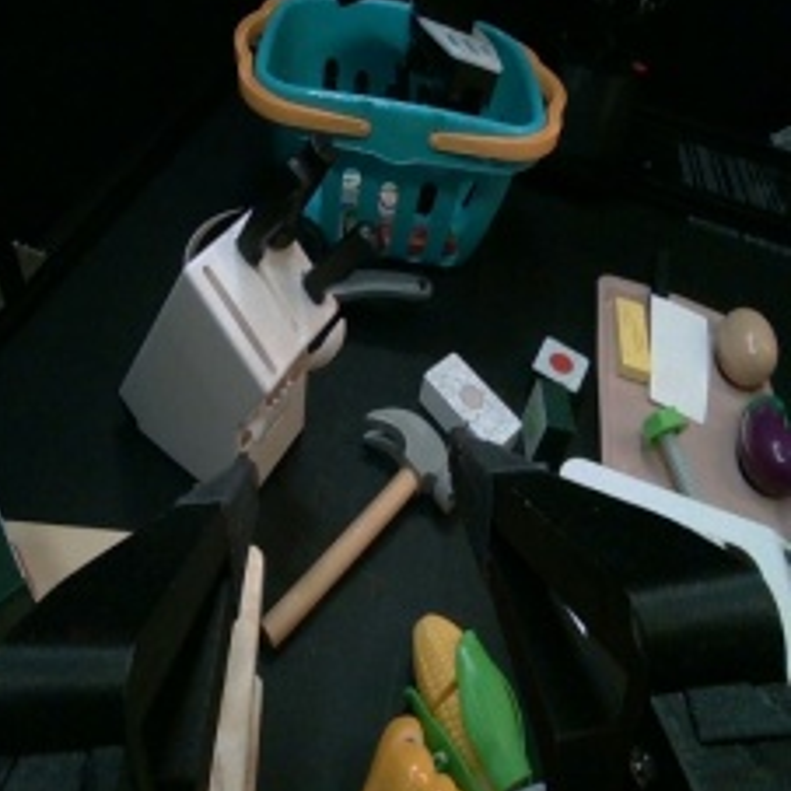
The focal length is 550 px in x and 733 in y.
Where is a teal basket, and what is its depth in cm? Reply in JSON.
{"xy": [432, 183], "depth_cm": 44.3}
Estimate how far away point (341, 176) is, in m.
0.451
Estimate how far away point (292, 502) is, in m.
0.360
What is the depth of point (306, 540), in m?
0.346
